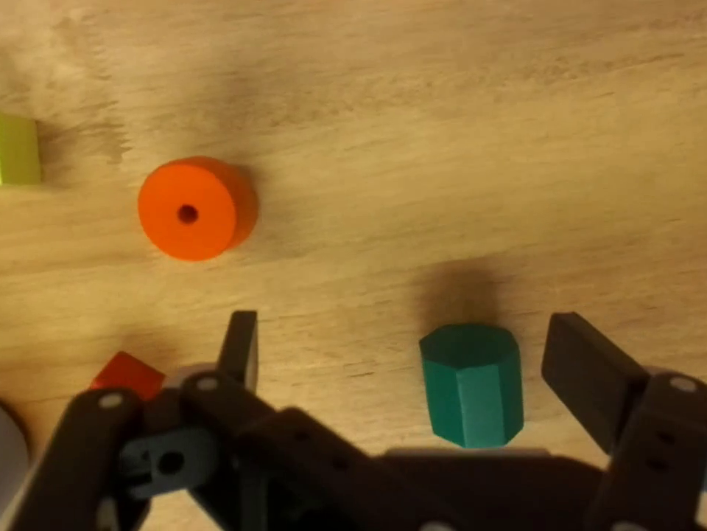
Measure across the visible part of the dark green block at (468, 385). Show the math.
Physical size: about 3.8 cm
Edges: (425, 389), (522, 382)
Apparent size = sqrt((522 - 425)^2 + (389 - 382)^2) = 97 px
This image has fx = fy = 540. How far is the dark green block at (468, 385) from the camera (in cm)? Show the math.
Distance = focal length * physical size / apparent size = 540 * 3.8 / 97 = 21.2 cm
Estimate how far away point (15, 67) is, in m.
0.22
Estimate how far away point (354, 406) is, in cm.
25.8
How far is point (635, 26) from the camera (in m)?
0.19
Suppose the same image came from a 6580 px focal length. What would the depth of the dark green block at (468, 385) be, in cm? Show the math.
Distance = focal length * physical size / apparent size = 6580 * 3.8 / 97 = 257.8 cm
